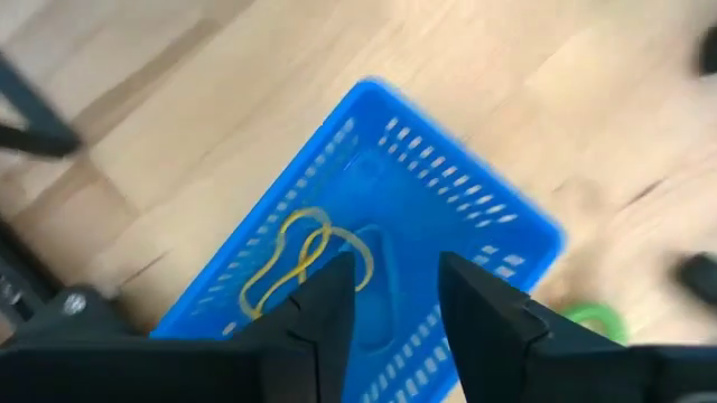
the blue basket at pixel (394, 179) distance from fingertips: 4.1 inches
